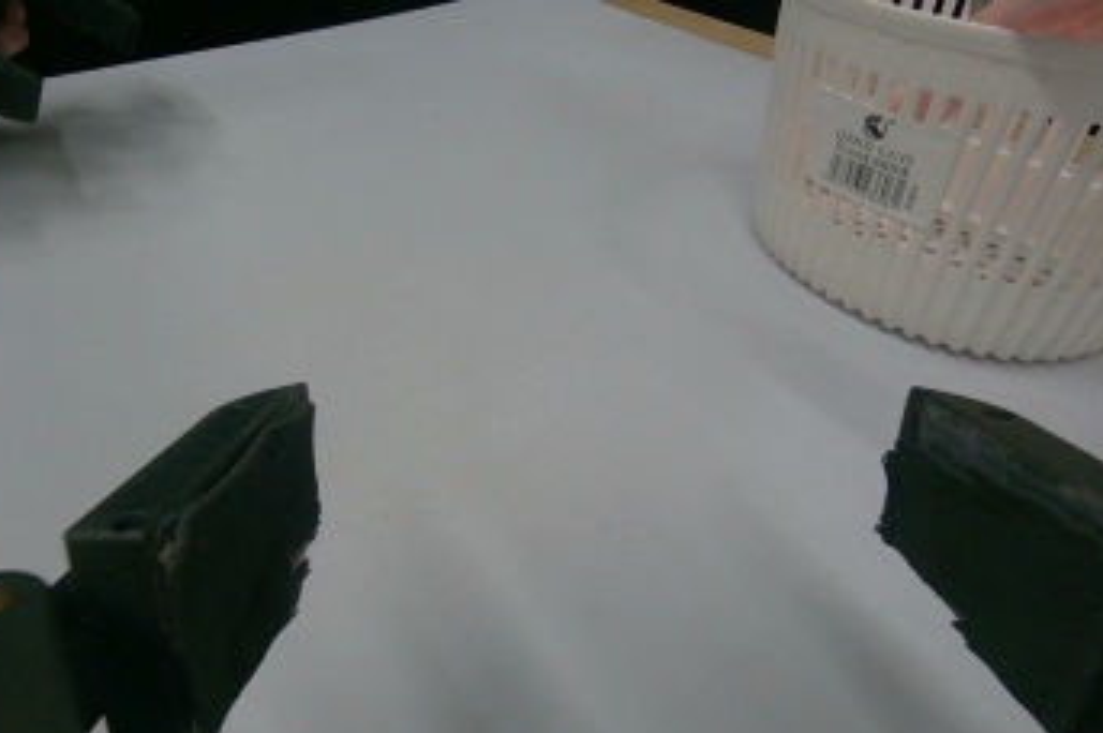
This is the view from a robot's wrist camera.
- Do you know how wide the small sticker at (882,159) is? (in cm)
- 2.6 centimeters.
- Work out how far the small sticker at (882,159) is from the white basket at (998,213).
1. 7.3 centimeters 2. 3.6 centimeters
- 2
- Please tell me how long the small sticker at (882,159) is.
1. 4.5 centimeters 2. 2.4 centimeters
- 1
